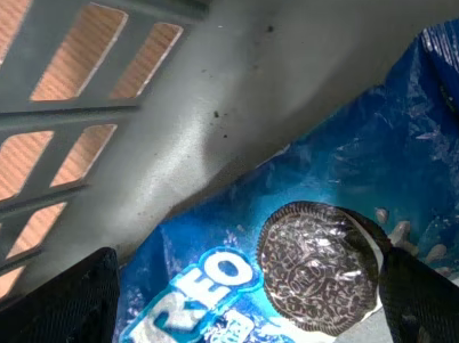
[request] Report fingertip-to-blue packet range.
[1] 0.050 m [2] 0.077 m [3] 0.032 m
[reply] [1] 0.050 m
